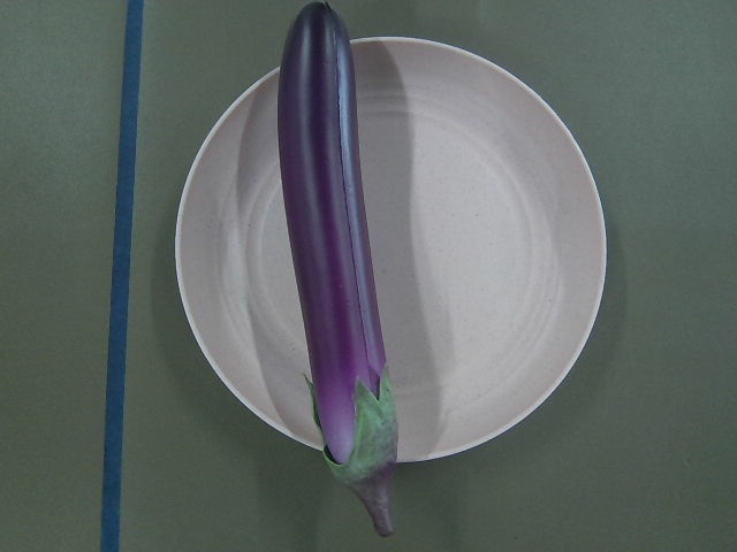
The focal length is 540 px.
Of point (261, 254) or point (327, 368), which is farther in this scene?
point (261, 254)

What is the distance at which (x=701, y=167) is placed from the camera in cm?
32.0

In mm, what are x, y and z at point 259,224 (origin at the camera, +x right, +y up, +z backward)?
(-62, 31, -306)

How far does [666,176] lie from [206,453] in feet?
1.02

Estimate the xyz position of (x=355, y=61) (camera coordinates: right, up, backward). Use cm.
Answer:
(-0.8, 12.2, -30.0)

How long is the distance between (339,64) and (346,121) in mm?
28

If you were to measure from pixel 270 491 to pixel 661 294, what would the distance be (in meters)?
0.25

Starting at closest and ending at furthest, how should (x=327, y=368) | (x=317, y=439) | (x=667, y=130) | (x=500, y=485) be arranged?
1. (x=327, y=368)
2. (x=317, y=439)
3. (x=500, y=485)
4. (x=667, y=130)

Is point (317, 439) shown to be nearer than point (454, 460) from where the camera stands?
Yes

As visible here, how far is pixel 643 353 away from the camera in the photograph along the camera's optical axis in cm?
30.6

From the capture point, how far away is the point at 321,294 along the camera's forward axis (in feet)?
0.82

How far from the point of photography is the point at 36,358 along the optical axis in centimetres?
30.0

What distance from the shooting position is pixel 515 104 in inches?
11.81

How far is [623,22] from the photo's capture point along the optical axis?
1.080 feet

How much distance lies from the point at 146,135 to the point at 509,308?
0.768ft

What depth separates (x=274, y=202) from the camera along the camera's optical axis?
308 millimetres

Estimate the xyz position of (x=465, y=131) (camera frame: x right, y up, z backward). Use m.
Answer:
(0.056, 0.086, -0.313)

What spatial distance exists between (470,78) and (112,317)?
24.4cm

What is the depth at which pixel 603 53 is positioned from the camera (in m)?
0.33

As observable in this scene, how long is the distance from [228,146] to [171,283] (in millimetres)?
84

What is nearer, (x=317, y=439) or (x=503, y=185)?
(x=317, y=439)

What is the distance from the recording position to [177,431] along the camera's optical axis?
297 mm

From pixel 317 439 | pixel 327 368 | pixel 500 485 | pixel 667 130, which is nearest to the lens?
pixel 327 368
